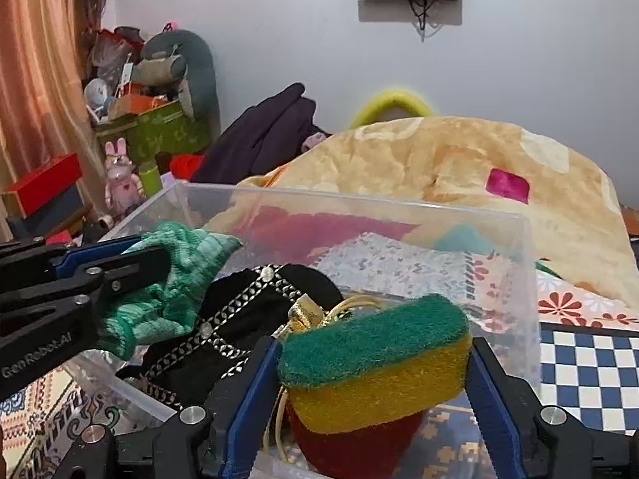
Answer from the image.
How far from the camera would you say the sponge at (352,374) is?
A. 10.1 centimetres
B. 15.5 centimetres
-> A. 10.1 centimetres
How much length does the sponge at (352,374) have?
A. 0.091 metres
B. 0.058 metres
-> B. 0.058 metres
